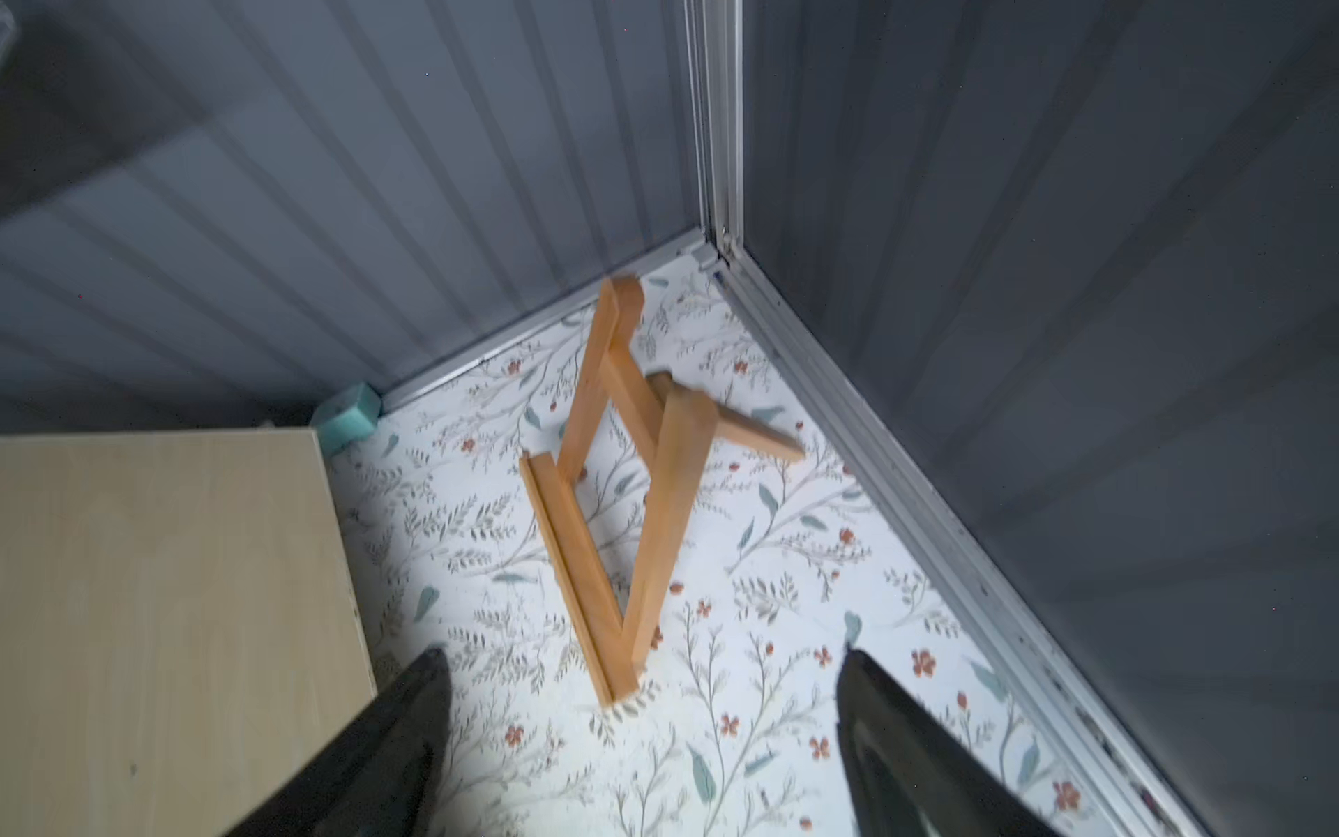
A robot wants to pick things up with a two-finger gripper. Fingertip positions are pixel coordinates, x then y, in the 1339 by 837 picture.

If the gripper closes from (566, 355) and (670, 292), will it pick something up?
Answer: Yes

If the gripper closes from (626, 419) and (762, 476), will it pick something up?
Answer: Yes

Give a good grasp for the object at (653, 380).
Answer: [[578, 354], [665, 303]]

